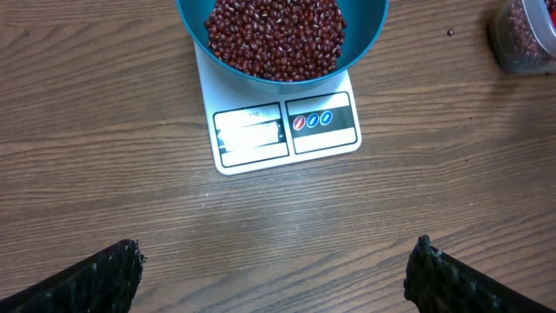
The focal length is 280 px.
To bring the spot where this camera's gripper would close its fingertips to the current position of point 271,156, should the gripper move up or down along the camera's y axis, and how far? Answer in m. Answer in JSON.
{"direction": "up", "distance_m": 0.035}

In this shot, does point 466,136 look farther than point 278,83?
Yes

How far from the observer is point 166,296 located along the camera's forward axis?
268mm

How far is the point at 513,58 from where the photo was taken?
1.049 feet

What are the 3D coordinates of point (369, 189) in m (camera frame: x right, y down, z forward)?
(0.097, 0.035, 0.303)

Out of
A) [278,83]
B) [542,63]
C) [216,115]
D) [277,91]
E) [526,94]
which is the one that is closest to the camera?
[278,83]

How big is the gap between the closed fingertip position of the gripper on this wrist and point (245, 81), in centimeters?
15.7

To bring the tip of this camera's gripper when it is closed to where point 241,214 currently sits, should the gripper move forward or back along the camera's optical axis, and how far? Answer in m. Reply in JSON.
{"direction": "forward", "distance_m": 0.192}

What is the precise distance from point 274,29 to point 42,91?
0.25 m

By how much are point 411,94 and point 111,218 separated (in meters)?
0.35

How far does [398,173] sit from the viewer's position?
309 mm

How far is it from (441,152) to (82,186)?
382 millimetres

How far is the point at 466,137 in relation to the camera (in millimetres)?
323

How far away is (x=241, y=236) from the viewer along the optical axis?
0.28m

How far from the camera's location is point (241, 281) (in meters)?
0.28

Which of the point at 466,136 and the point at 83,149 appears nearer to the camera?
the point at 83,149

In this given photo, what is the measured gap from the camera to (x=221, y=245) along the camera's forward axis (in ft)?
0.92

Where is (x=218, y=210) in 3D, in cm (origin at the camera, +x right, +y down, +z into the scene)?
(-6.1, 5.4, 28.6)

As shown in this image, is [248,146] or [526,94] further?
[526,94]

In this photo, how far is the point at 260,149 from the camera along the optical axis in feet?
0.93

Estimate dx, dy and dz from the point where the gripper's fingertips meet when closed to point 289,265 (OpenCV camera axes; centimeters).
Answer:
(1.2, 7.5, 18.8)

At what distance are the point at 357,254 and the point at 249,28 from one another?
0.25 meters

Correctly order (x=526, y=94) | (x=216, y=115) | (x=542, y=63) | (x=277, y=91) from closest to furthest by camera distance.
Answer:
(x=277, y=91), (x=216, y=115), (x=542, y=63), (x=526, y=94)

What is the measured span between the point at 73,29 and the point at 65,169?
154 mm

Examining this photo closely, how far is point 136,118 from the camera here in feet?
0.96

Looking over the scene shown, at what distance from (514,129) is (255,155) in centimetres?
30.7

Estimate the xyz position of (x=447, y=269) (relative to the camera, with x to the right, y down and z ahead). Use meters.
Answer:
(0.046, 0.030, 0.075)
